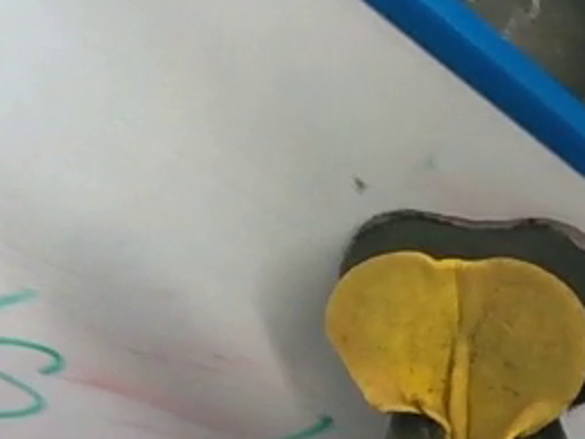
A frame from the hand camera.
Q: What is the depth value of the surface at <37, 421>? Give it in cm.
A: 17.9
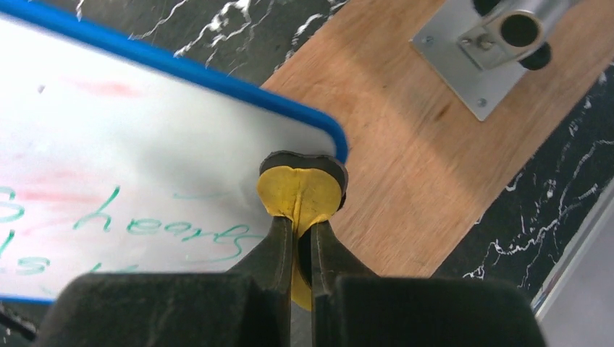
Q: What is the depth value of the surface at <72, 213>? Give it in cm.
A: 14.5
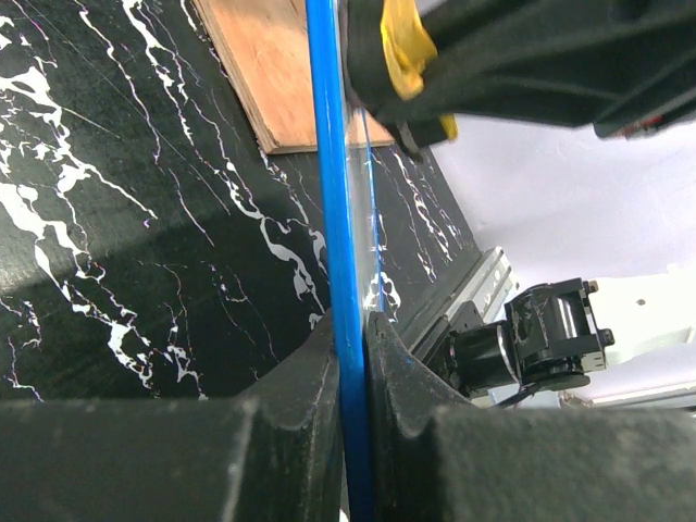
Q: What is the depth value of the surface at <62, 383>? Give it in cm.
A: 20.6
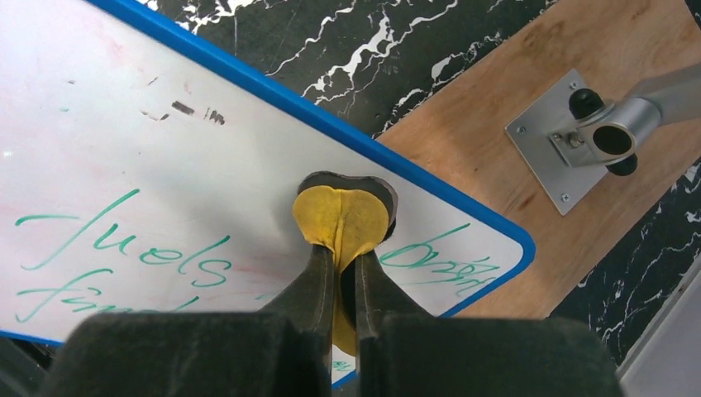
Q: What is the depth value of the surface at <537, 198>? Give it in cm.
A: 32.5
